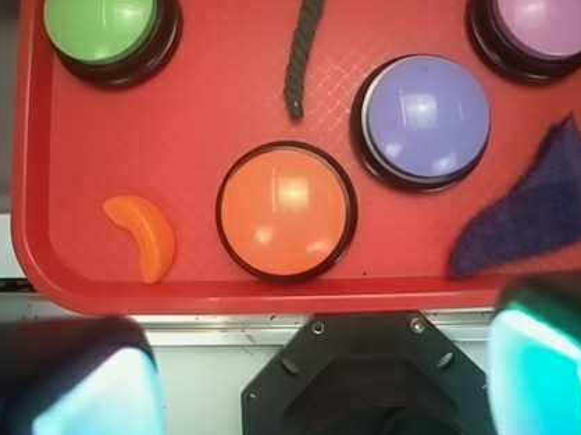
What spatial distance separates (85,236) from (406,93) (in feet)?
0.715

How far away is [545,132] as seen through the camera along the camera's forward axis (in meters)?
0.279

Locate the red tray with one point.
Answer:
[335, 266]

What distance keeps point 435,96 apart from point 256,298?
0.155 m

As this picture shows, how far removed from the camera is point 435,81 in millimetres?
247

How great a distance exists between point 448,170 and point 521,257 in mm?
78

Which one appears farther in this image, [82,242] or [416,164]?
[82,242]

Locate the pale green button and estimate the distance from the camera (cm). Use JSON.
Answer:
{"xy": [103, 7], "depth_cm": 27.1}

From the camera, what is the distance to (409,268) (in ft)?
0.939

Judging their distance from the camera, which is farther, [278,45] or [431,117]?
[278,45]

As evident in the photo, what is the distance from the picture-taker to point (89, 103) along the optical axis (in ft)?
0.989

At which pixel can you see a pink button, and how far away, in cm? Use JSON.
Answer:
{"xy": [545, 4], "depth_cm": 23.9}

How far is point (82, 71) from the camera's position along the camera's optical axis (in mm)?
285

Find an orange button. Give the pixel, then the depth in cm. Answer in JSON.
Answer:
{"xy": [285, 209], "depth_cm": 25.4}

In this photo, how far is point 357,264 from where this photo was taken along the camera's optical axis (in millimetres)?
288

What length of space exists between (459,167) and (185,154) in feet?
0.555

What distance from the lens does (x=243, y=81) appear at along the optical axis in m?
0.296

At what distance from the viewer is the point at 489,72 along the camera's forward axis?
0.918ft

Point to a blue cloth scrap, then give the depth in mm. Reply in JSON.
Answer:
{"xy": [534, 203], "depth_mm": 270}

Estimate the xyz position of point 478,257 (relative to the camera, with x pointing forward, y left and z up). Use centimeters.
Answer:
(27.3, -11.4, -2.5)

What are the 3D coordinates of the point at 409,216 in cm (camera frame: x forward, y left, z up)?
(28.6, -7.5, 0.0)

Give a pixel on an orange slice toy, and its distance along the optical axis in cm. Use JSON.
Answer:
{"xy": [142, 234], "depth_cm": 28.2}
